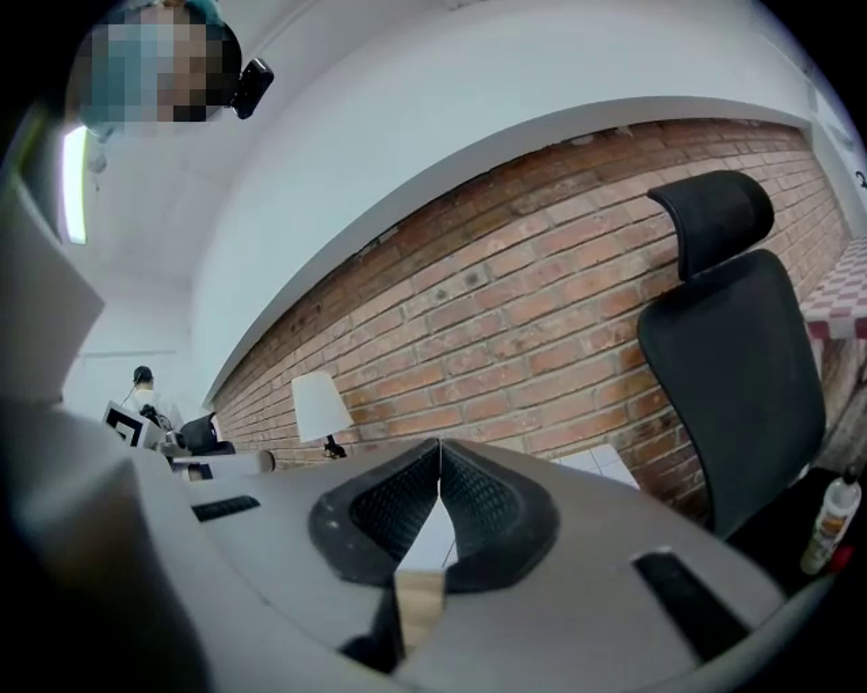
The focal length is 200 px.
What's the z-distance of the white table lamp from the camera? About 48.1 cm.
